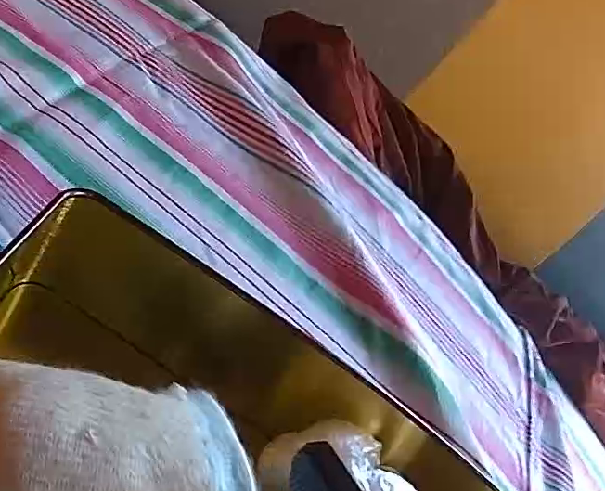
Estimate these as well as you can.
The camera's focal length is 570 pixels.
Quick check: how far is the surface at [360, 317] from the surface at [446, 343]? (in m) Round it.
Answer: 0.08 m
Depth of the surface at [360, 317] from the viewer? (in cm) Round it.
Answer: 28 cm
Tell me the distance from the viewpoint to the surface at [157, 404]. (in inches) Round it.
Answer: 5 in
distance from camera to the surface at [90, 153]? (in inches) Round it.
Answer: 9 in
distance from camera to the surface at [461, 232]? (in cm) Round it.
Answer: 49 cm
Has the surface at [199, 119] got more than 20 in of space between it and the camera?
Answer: no
